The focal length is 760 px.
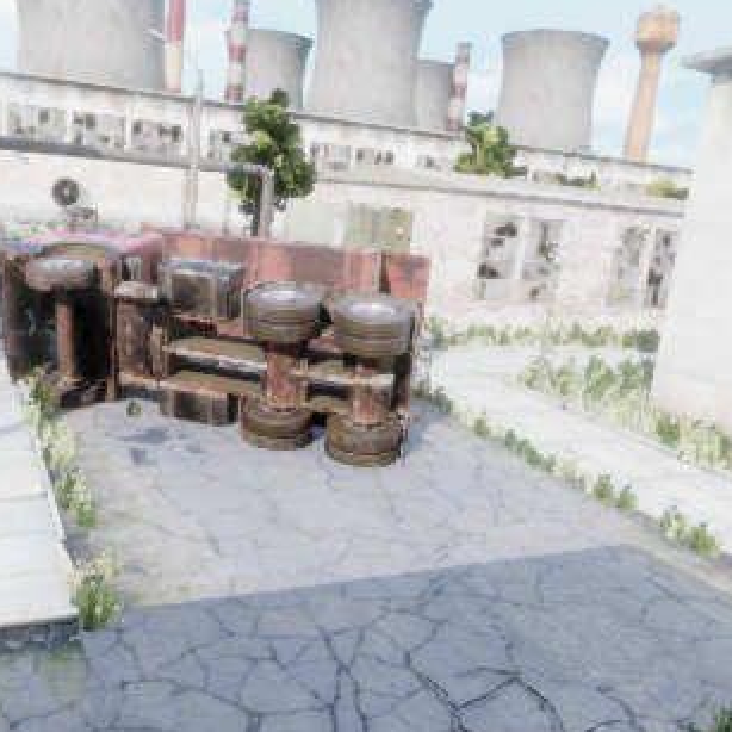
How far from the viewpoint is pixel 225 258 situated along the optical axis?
60.9ft

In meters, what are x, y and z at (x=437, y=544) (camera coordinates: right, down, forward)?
(0.92, 2.41, 10.62)

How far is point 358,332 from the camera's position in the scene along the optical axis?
12200 millimetres

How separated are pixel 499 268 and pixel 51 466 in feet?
115

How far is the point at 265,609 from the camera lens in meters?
8.43

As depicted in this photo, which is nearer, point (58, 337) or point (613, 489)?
point (613, 489)

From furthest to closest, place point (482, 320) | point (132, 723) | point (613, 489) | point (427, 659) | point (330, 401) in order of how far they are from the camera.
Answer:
point (482, 320)
point (330, 401)
point (613, 489)
point (427, 659)
point (132, 723)

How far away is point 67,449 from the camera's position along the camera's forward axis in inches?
451

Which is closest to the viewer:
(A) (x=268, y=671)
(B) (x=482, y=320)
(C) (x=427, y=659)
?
(A) (x=268, y=671)

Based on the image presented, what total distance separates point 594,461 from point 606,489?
2.13 m

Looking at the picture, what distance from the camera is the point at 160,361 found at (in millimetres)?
13874

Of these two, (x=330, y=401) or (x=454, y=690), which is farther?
(x=330, y=401)

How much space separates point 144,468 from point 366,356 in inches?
155

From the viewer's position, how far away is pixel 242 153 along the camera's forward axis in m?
39.5

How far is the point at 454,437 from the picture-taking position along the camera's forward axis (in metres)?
15.4

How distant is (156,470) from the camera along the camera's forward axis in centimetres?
1175

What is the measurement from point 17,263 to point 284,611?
9.33 m

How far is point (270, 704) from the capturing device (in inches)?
273

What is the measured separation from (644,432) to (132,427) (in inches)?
438

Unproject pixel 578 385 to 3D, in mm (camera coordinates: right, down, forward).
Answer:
(5460, 462, 20686)

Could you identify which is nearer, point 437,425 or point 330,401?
point 330,401

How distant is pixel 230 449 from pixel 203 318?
2.41m

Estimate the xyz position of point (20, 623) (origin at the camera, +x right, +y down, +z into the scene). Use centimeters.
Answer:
(-346, 255, 739)
